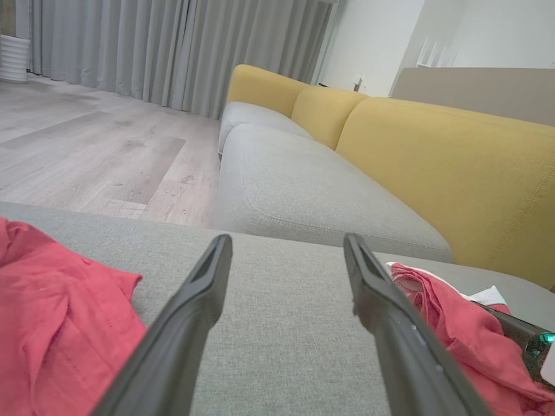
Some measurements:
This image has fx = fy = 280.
camera-to-point at x=303, y=256 distance (metres) = 0.358
depth diff the point at x=99, y=108 - the point at x=492, y=149 (metres) = 1.672
the point at x=143, y=124 distance to camera (metres) = 2.260
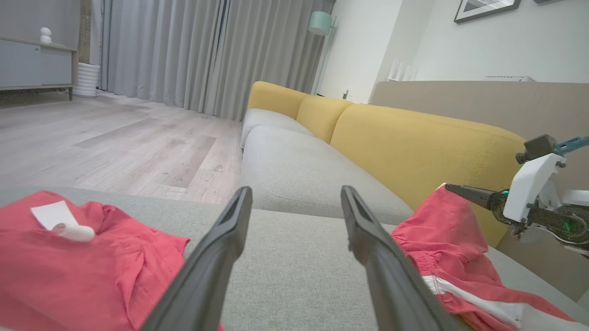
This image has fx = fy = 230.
camera-to-point at x=311, y=81 distance (metres) = 3.530
depth diff the point at x=249, y=68 - the point at x=250, y=279 (metres) = 3.045
the point at x=272, y=37 distance to camera (metres) = 3.215
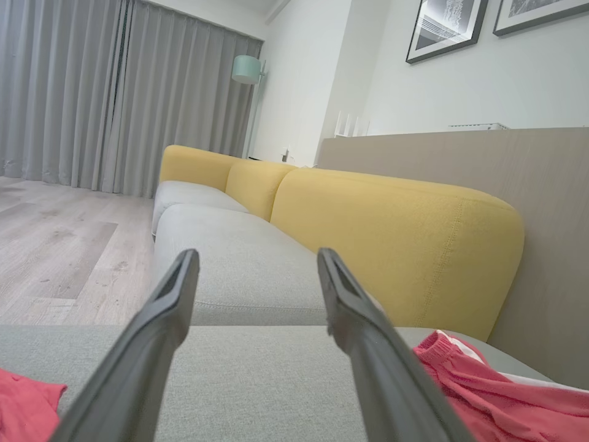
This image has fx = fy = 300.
camera-to-point at x=388, y=19 distance (metres) = 2.007
depth diff the point at x=195, y=86 - the point at x=392, y=265 (metres) = 2.455
the point at x=438, y=55 distance to camera (metres) = 1.615
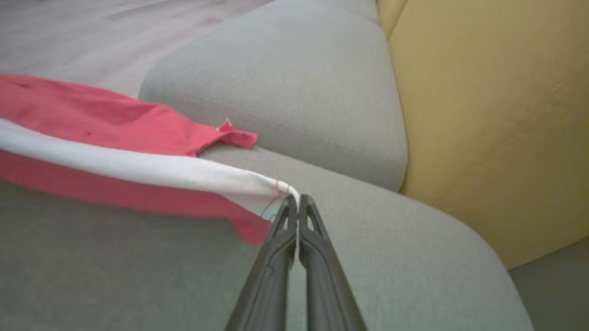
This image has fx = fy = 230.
camera-to-point at x=457, y=140 distance (metres) = 0.374
depth diff the point at x=386, y=96 - the point at x=46, y=307 (metres) = 0.424
the point at x=407, y=226 distance to camera (metres) = 0.282
